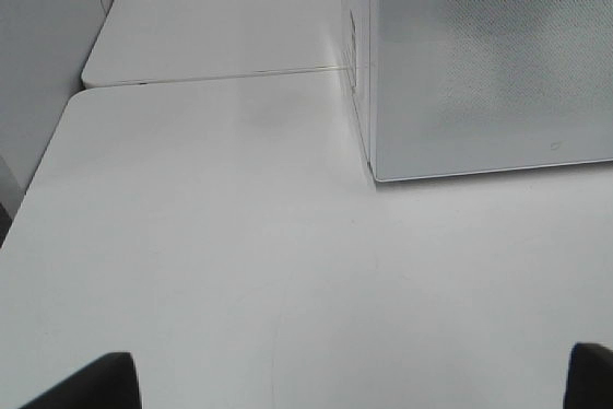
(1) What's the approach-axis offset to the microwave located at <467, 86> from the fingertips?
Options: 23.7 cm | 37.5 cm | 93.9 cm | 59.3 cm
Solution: 37.5 cm
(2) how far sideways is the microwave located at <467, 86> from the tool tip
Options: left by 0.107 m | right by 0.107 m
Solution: right by 0.107 m
